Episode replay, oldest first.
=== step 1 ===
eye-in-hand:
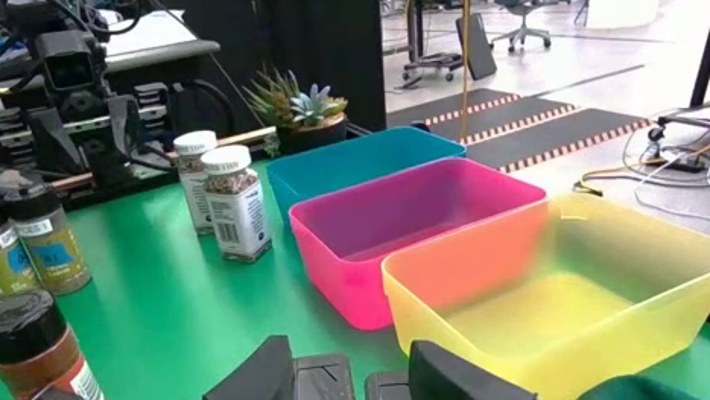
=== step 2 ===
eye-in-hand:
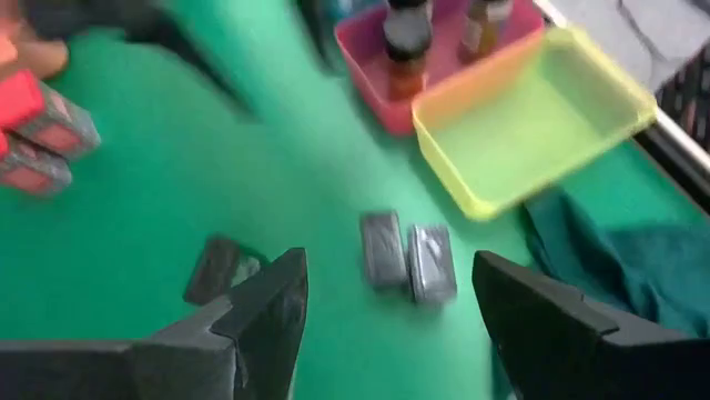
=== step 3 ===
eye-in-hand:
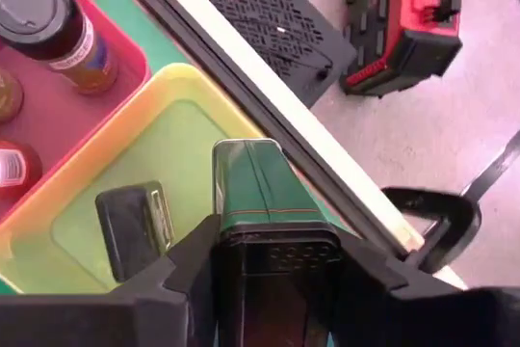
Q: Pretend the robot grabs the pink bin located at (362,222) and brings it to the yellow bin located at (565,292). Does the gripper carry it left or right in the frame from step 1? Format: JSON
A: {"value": "right"}
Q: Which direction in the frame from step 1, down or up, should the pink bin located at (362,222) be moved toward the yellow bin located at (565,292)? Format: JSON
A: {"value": "down"}
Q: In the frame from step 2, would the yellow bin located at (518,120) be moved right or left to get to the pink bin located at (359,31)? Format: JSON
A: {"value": "left"}
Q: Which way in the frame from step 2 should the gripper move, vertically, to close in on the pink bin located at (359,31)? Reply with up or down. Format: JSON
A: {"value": "up"}
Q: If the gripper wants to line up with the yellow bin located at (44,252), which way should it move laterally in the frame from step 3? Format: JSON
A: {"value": "left"}
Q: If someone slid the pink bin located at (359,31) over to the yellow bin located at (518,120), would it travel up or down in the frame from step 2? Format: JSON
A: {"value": "down"}
